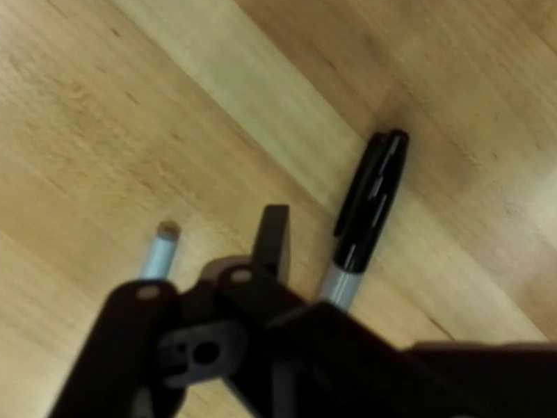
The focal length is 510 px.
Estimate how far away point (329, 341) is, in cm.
8.6
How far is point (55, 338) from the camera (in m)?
0.17
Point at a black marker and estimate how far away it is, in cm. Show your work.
Location: (369, 203)
Endpoints: (341, 209), (384, 225)
Apparent span = sqrt((384 - 341)^2 + (225 - 209)^2) = 46 px
Physical span: about 1.6 cm
Depth = focal length * physical span / apparent span = 510 * 1.6 / 46 = 17.7 cm
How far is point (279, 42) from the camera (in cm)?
16.4
